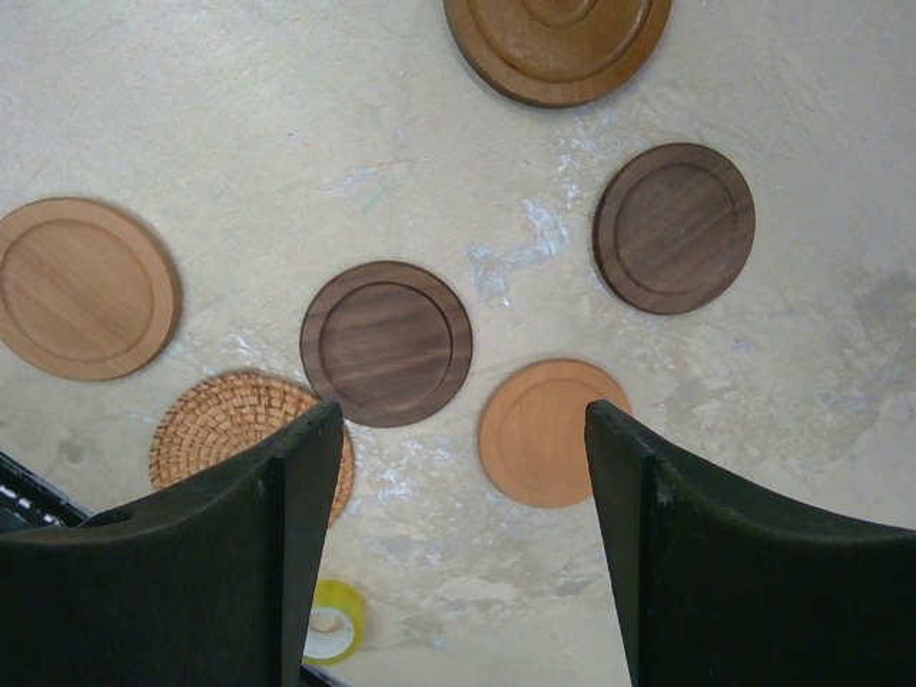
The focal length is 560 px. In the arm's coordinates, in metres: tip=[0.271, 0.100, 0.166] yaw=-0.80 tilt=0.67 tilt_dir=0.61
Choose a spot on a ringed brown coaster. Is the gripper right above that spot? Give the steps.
Ringed brown coaster: pixel (673, 236)
Going straight down, the gripper lands at: (429, 316)
Offset right in the picture ≈ 0.131 m
Offset up in the picture ≈ 0.040 m
Picture right, in the arm's axes = (cos(yaw), sin(yaw)) = (cos(-0.80), sin(-0.80)) = (0.697, -0.717)
Picture up, in the arm's axes = (-sin(yaw), cos(yaw)) = (0.717, 0.697)
Move = offset right × picture right + offset up × picture up = 0.131 × (0.697, -0.717) + 0.040 × (0.717, 0.697) = (0.120, -0.066) m
Target = tip + move = (0.271, 0.100) + (0.120, -0.066) = (0.391, 0.034) m
Length of the move = √(0.120² + (-0.066)²) = 0.137 m
Lined up (within 0.02 m)? 0.137 ≥ 0.02, so no
